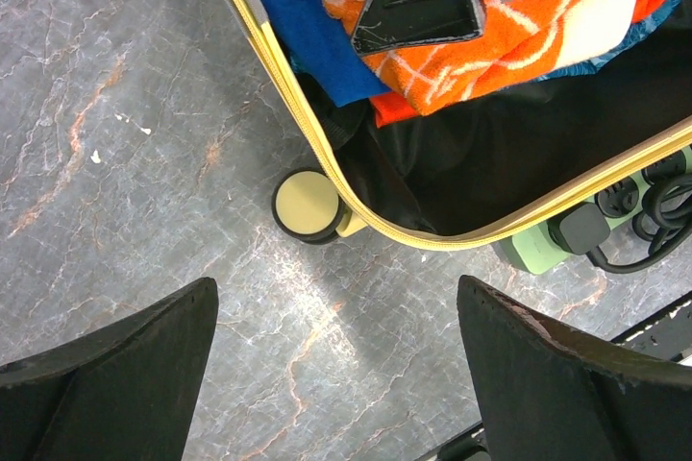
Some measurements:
<question>If the frame stays fixed, which way must the picture move to put the green power strip at column 533, row 254 in the centre, right or left?
(A) left
(B) right</question>
<answer>A</answer>
<question>If a robot asked for the leftmost of the caster wheel at column 308, row 204 and the green power strip at column 533, row 254 picked the caster wheel at column 308, row 204, did it make a mistake?
(A) no
(B) yes</question>
<answer>A</answer>
